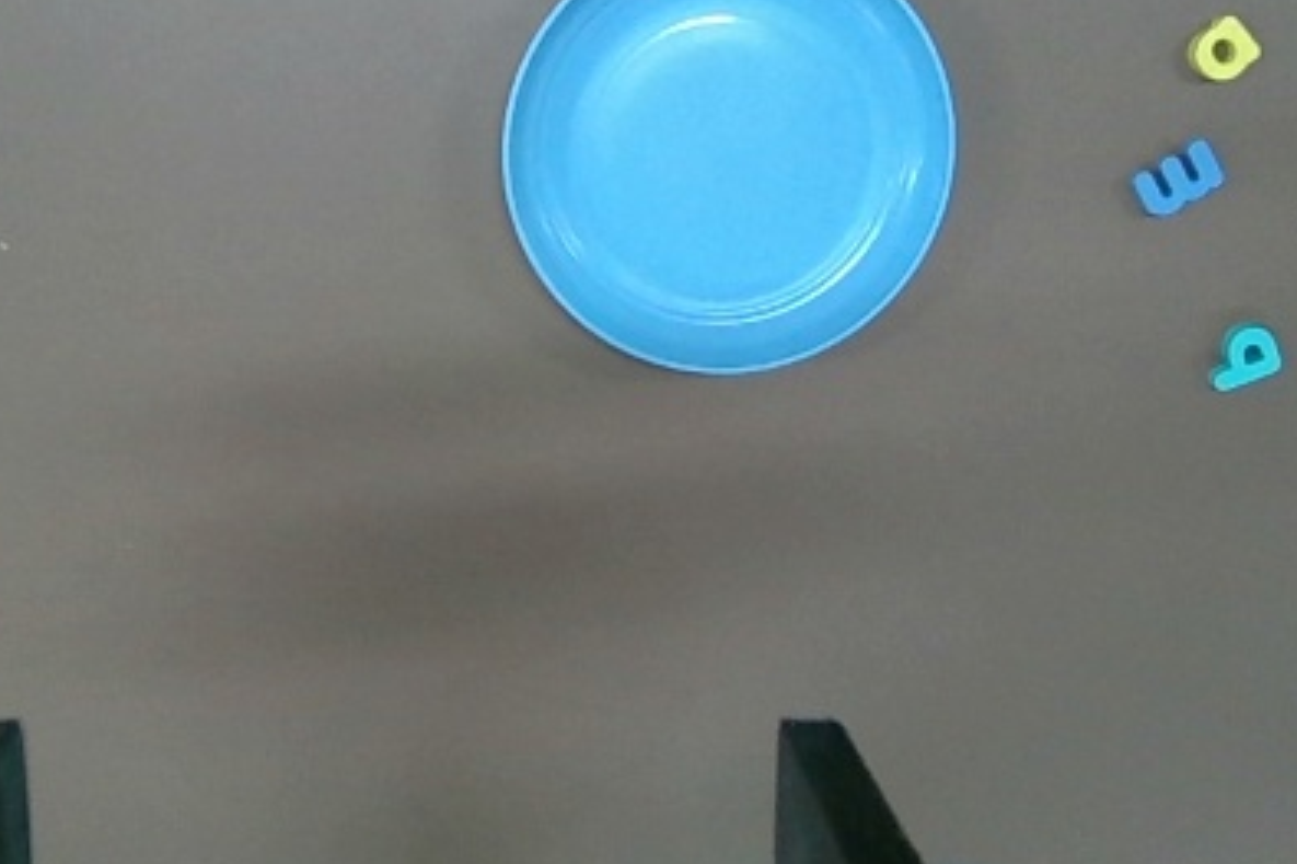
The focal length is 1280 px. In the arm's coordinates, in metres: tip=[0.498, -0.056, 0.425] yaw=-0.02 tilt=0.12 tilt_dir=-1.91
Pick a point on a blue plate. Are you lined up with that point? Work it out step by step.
Blue plate: at (733, 146)
Going straight down, the gripper lands at: (498, 213)
Offset right in the image ≈ 0.106 m
Offset up in the image ≈ 0.030 m
Image right, in the arm's axes = (cos(yaw), sin(yaw)) = (cos(-0.02), sin(-0.02)) = (1.000, -0.020)
Image up, in the arm's axes = (-sin(yaw), cos(yaw)) = (0.020, 1.000)
Move = offset right · image right + offset up · image up = 0.106 · (1.000, -0.020) + 0.030 · (0.020, 1.000) = (0.107, 0.028) m
Goal = tip + move = (0.498, -0.056) + (0.107, 0.028) = (0.605, -0.028) m
Distance to move = √(0.107² + 0.028²) = 0.111 m
Lined up (within 0.02 m)? 0.111 ≥ 0.02, so no
